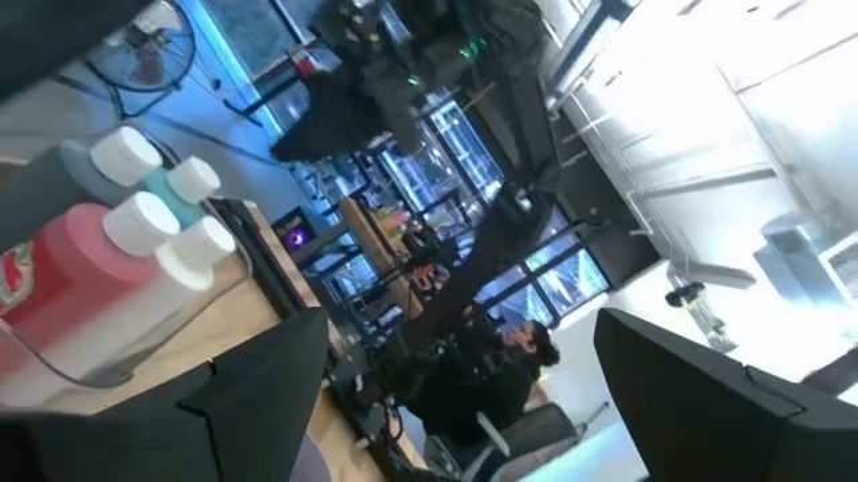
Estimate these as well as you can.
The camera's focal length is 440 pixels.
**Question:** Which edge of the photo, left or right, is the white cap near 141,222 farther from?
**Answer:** Right

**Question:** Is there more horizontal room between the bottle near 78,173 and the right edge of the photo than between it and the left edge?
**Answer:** Yes

